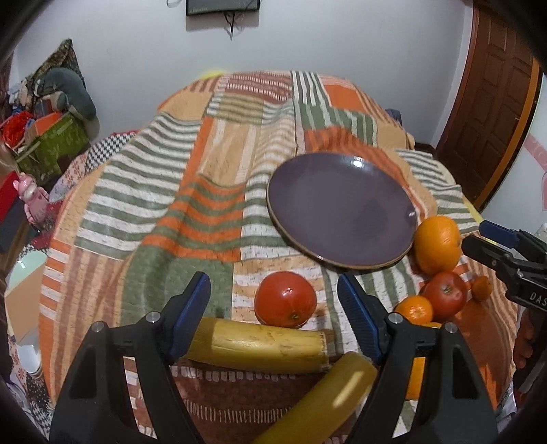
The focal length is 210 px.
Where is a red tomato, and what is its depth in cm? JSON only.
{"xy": [284, 300], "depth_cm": 13.6}
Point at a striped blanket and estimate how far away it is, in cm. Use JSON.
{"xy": [154, 191], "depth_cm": 24.7}
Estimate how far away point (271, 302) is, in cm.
13.8
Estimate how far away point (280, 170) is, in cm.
26.6
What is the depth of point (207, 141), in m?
0.337
